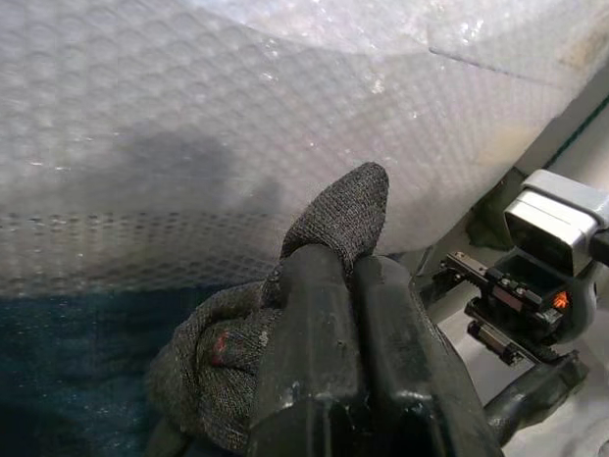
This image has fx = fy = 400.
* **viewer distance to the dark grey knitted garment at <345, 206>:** 9.4 cm
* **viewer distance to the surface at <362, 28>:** 17.5 cm
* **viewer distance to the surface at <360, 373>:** 5.8 cm
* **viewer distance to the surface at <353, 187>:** 9.7 cm
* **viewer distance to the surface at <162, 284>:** 23.8 cm
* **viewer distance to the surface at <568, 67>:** 27.8 cm
